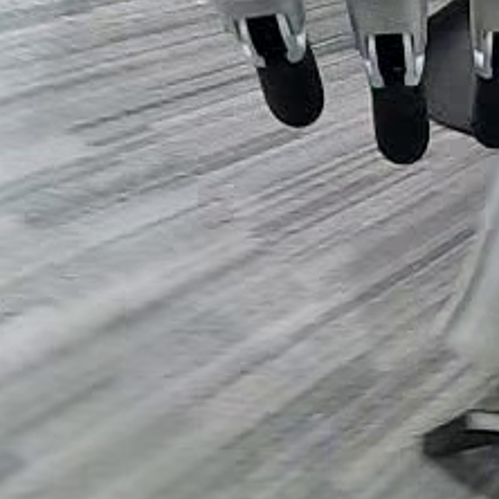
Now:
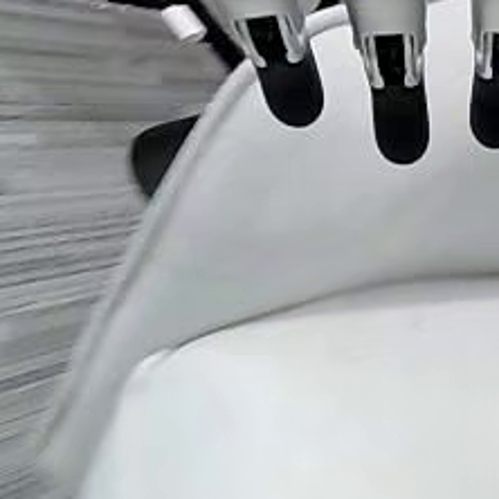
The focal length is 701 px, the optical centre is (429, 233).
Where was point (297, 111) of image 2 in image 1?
on the gripper
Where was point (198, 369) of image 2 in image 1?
out of view
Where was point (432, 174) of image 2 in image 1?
out of view
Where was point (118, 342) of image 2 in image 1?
out of view
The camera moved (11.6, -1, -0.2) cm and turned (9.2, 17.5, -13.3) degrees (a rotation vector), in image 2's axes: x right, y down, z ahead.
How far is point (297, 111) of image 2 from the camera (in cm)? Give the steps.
Same point in image 1: it moves with the camera, so can't triangulate
Depth ≈ 17.7 cm
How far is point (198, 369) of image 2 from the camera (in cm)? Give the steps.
Same point in image 1: out of view, so can't triangulate
Depth ≈ 43.3 cm
